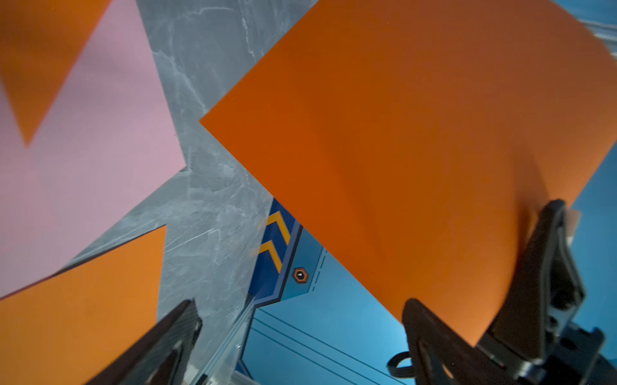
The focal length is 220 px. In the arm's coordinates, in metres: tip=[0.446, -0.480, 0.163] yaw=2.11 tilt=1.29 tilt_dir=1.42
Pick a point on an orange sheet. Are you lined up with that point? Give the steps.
Orange sheet: at (435, 114)
Spot straight below the gripper: (62, 202)
Error right in the image ~ 0.123 m
Error up in the image ~ 0.008 m
Image right, in the arm's axes = (cos(yaw), sin(yaw)) = (cos(2.11), sin(2.11)) = (-0.513, 0.858)
Image up, in the arm's axes = (-sin(yaw), cos(yaw)) = (-0.858, -0.513)
Move = error right * image right + error up * image up = 0.123 * (-0.513, 0.858) + 0.008 * (-0.858, -0.513) = (-0.070, 0.101) m
Goal = tip + move = (0.446, -0.480) + (-0.070, 0.101) = (0.376, -0.379) m
Distance to move = sqrt((-0.070)**2 + 0.101**2) = 0.123 m
Lined up (within 0.02 m)? 0.123 >= 0.02, so no
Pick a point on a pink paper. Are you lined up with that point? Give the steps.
Pink paper: at (103, 153)
Spot straight below the gripper: (62, 202)
Error right in the image ~ 0.032 m
Error up in the image ~ 0.002 m
Image right, in the arm's axes = (cos(yaw), sin(yaw)) = (cos(2.11), sin(2.11)) = (-0.513, 0.858)
Image up, in the arm's axes = (-sin(yaw), cos(yaw)) = (-0.858, -0.513)
Move = error right * image right + error up * image up = 0.032 * (-0.513, 0.858) + 0.002 * (-0.858, -0.513) = (-0.018, 0.026) m
Goal = tip + move = (0.446, -0.480) + (-0.018, 0.026) = (0.428, -0.454) m
Distance to move = sqrt((-0.018)**2 + 0.026**2) = 0.032 m
Lined up (within 0.02 m)? 0.032 >= 0.02, so no
